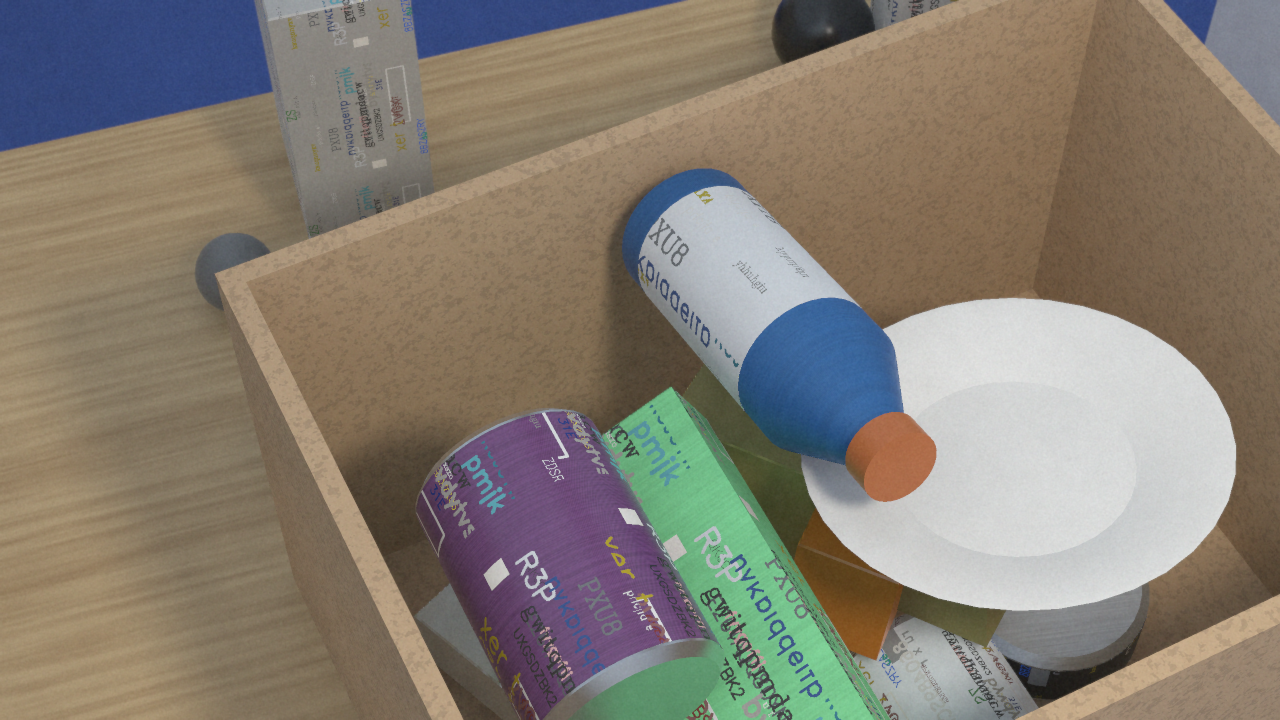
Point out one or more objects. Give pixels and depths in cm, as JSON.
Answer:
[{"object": "bottle", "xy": [776, 330], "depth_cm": 78.3}, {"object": "ball", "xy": [817, 26], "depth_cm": 112.1}]

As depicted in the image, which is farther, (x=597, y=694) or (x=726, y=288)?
(x=726, y=288)

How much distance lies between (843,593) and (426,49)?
155.3 centimetres

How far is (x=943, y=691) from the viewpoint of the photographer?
0.858 m

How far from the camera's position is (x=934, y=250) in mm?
1004

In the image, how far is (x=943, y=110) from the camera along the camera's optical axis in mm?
924

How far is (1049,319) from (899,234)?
139 millimetres

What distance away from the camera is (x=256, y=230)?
3.618ft

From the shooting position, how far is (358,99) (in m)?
1.003

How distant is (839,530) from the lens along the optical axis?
2.573 ft

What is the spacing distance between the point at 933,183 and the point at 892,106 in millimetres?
69

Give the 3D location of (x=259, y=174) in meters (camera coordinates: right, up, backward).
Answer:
(-0.200, 0.097, -1.126)

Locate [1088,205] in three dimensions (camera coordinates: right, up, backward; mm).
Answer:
(207, 71, -989)

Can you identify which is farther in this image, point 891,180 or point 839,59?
point 891,180

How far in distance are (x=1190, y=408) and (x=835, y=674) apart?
0.176m

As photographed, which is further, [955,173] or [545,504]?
[955,173]

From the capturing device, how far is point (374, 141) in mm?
1028

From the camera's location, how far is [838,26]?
3.677 ft
